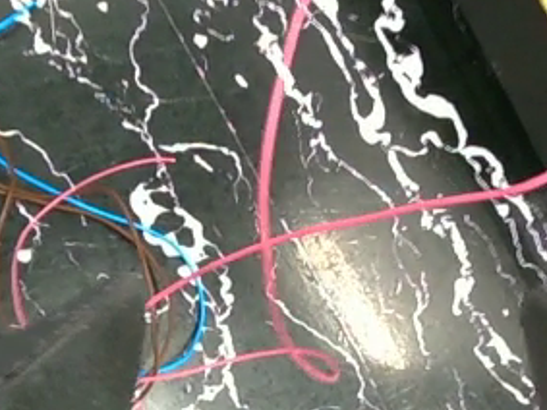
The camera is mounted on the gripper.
From the viewpoint of this photo, the point at column 147, row 281 is 34.2 cm away.
The 3D distance between the point at column 151, row 405 and the point at column 147, row 281 comes to 5.4 cm.
distance from the point at column 426, row 341 to the point at column 66, row 192 is roughly 19.1 cm
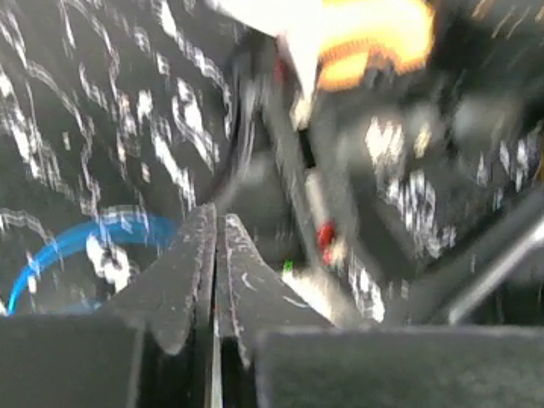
From the viewpoint of this photo, the point at column 500, row 214 is 65.4 cm away.
The 3D distance between the point at column 31, row 70 and the point at column 181, row 153 comes to 15.5 cm.
distance from the point at column 446, row 301 to the point at column 500, row 214 is roughly 11.6 cm
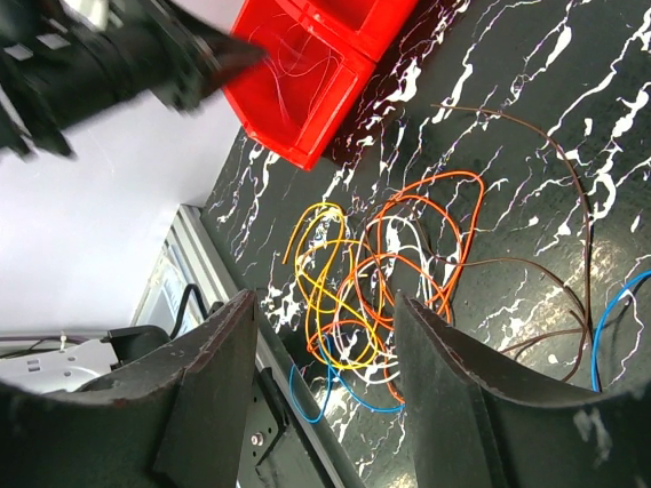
From the viewpoint of this photo, the point at column 222, row 332 is 10.5 cm away.
The 3D distance between the point at column 338, row 236 and the point at column 646, row 215 comes to 25.6 cm.
distance from the point at column 288, row 380 to the point at column 214, row 362 is roughly 39.9 cm
